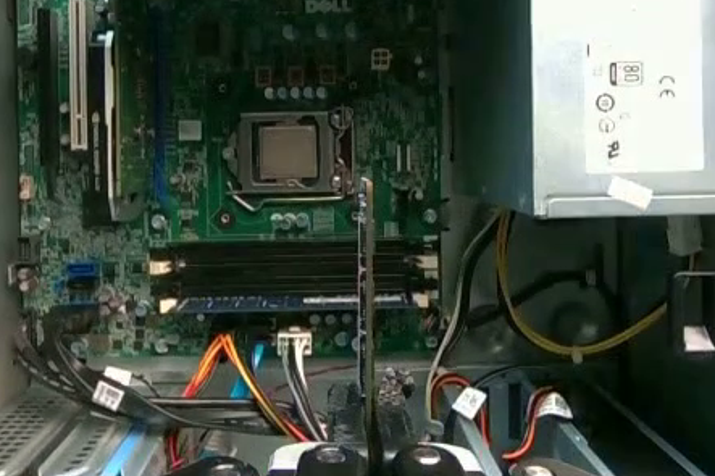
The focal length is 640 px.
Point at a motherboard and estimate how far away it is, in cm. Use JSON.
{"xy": [207, 113], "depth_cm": 37.1}
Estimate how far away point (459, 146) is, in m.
0.362
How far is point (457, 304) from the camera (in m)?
0.368
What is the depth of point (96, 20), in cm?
36.1
